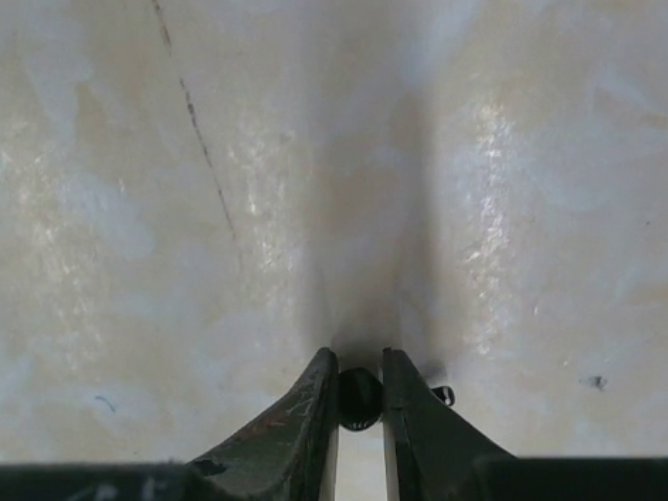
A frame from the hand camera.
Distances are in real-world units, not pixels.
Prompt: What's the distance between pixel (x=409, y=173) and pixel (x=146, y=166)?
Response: 6.2 cm

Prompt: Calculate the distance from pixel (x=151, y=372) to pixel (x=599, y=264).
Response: 12.4 cm

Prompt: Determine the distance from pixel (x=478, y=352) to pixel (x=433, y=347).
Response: 1.3 cm

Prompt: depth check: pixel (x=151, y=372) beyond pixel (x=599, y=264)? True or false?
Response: true

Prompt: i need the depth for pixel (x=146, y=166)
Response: 13.6 cm

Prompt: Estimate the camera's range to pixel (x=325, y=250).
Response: 14.0 cm

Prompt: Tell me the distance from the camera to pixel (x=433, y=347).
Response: 14.8 cm

